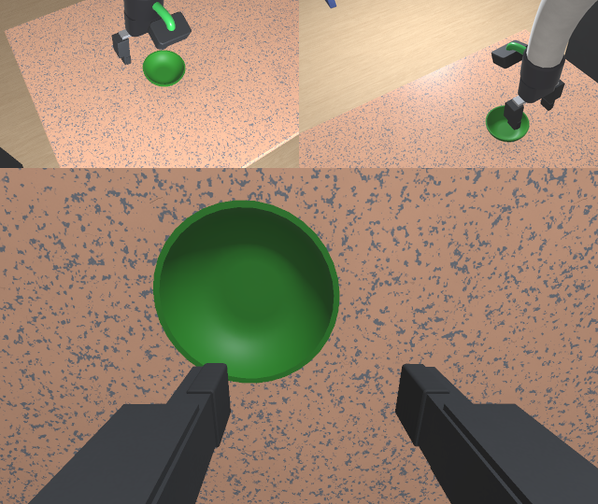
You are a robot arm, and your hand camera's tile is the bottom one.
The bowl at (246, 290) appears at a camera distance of seven inches.
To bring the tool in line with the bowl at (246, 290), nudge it left.
